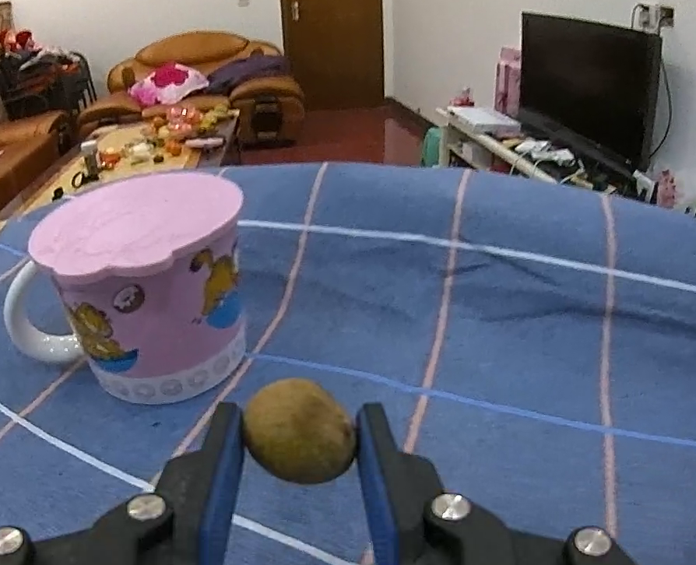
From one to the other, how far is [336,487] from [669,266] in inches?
8.50

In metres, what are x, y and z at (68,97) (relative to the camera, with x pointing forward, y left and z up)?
(3.079, 2.154, 1.489)

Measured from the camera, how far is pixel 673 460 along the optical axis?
0.175 meters

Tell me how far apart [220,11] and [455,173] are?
4063 millimetres

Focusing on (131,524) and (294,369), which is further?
(294,369)

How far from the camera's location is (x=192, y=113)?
1806 mm

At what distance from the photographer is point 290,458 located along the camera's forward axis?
10.5cm

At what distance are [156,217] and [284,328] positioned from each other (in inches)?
3.79

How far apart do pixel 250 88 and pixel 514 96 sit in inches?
68.82

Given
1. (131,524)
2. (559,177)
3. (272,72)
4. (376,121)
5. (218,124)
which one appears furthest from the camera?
(376,121)

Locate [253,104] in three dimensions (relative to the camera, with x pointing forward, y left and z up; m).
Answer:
(2.964, 0.605, 1.183)

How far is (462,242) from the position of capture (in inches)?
10.32

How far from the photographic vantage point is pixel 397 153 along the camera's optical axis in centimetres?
314.2

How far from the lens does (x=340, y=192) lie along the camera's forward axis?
0.962ft

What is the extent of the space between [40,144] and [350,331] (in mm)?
3012

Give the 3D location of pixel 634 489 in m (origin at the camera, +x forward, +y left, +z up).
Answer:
(0.165, -0.126, -0.086)

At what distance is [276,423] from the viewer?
0.351 feet

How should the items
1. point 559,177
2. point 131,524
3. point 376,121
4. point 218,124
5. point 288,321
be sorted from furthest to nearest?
point 376,121
point 218,124
point 559,177
point 288,321
point 131,524

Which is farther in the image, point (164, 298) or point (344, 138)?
point (344, 138)

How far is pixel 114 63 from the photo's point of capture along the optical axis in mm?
3469

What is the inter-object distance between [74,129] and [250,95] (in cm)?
135.1

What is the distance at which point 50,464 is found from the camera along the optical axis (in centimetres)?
17.0

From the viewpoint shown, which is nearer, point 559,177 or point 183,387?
point 183,387
